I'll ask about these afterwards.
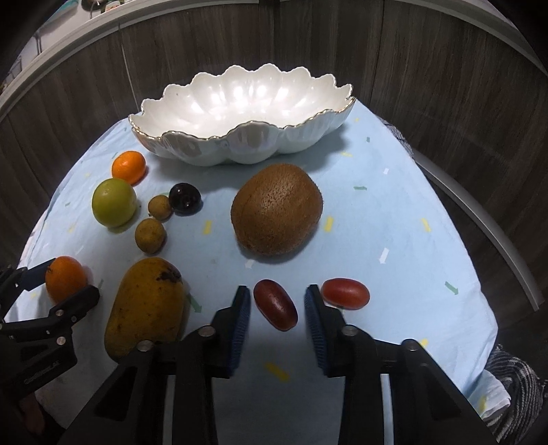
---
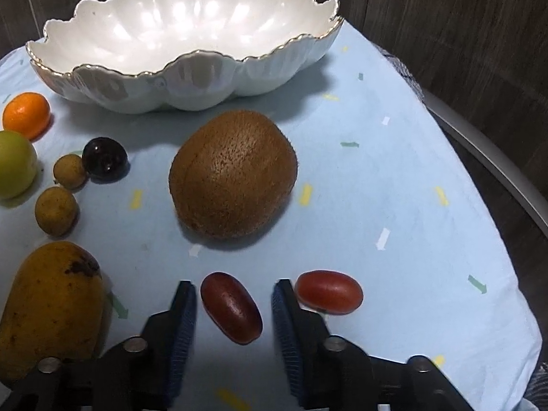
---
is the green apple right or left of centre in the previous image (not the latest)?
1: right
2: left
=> 2: left
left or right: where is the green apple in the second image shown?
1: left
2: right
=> 1: left
